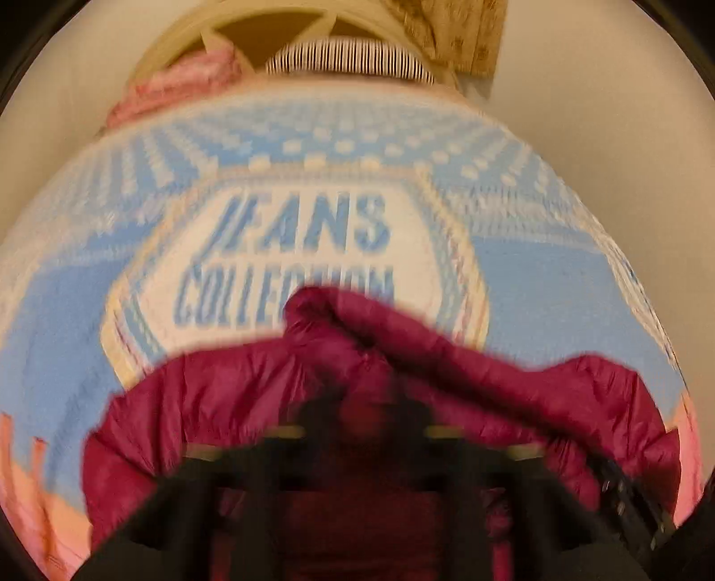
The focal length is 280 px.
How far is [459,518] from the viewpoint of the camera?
4.3 centimetres

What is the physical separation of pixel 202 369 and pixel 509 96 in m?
1.824

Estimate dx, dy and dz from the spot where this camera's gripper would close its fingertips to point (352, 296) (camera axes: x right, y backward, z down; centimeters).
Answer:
(-0.4, -2.2, -4.1)

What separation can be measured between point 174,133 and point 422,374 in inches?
25.95

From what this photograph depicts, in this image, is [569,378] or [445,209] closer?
[569,378]

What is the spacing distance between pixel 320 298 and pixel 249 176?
0.753ft

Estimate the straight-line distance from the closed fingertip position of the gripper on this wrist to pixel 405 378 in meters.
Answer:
0.031

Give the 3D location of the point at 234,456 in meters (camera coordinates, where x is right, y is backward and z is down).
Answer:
(-0.036, -0.065, 0.042)

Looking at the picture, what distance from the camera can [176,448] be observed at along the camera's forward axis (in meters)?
0.104

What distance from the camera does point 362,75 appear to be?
0.789 m

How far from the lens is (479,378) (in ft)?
0.436

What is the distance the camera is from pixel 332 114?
44.5 cm

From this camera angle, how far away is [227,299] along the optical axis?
0.618 feet

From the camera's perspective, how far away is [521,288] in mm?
226

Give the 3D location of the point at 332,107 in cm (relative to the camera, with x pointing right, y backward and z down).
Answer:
(-5.8, -47.6, -43.0)

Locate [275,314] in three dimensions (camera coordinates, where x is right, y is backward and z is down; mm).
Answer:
(-59, -188, 5)

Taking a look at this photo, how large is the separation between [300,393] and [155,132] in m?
0.733

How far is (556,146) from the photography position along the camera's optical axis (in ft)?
3.676

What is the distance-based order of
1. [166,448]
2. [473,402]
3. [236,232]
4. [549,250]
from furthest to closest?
[549,250]
[236,232]
[473,402]
[166,448]

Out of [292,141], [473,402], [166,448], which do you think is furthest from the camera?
[292,141]

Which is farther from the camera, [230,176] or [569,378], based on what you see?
[230,176]

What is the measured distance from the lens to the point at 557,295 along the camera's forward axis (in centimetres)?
22.6

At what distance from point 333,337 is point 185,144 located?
0.481 metres

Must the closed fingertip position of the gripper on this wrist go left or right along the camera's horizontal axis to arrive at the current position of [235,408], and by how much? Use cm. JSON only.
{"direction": "left", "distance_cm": 6.4}

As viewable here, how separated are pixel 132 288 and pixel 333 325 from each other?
7.45 inches

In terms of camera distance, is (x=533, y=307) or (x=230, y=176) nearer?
(x=533, y=307)

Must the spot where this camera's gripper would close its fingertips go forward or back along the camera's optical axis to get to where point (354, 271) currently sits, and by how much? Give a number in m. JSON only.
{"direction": "forward", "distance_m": 0.085}
